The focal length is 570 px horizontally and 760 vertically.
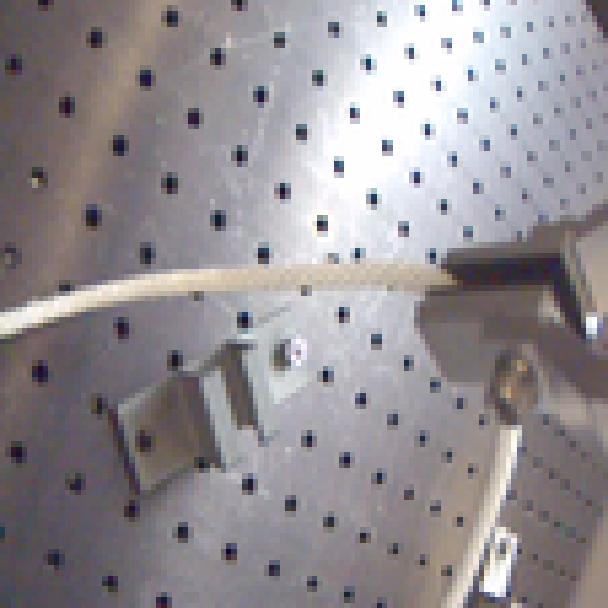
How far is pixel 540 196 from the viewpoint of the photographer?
1.274 ft

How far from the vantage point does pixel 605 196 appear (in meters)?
0.451

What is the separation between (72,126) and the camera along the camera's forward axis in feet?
0.686

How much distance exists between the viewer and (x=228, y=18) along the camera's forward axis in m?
0.248

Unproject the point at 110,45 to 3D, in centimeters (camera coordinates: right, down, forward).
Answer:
(-8.1, -8.1, 21.7)

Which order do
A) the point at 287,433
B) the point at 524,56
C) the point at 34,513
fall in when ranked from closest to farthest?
1. the point at 34,513
2. the point at 287,433
3. the point at 524,56

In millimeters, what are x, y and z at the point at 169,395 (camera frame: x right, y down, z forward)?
(-55, 28, 228)

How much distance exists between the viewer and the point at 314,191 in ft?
0.901

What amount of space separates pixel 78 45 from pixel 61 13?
0.013m

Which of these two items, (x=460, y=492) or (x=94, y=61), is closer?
(x=94, y=61)

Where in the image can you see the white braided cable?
(250, 277)

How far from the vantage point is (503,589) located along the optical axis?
353 mm

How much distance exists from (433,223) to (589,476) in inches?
9.77

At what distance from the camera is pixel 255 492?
0.839 feet

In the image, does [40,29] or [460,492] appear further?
[460,492]

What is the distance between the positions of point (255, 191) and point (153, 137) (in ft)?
0.169

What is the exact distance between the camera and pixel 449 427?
329 mm

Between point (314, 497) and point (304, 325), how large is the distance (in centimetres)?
6.5
